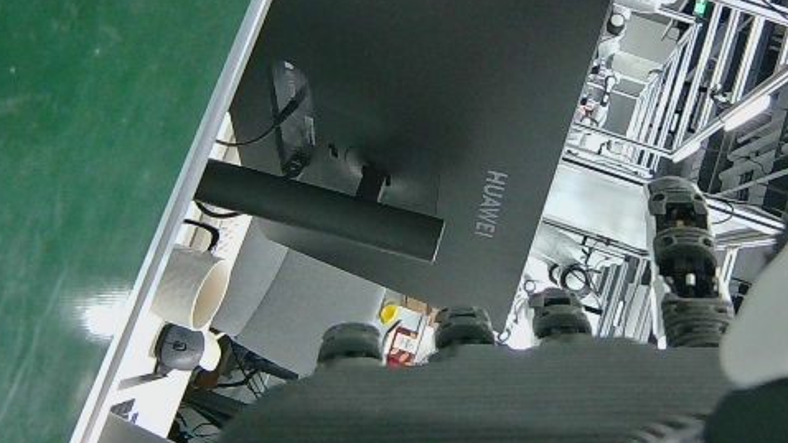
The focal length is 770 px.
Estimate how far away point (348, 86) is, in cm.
64.3
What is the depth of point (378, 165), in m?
0.708
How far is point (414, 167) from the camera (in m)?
0.697
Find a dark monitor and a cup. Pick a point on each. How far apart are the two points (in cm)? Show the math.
Dark monitor: at (436, 41), depth ≈ 57.6 cm
Cup: at (190, 292), depth ≈ 81.9 cm
Difference in the image plane ≈ 36.9 cm
Depth difference = 81.9 - 57.6 = 24.3 cm
Total distance = sqrt(difference in the image plane^2 + depth difference^2) = sqrt(36.9^2 + 24.3^2) = 44.2 cm
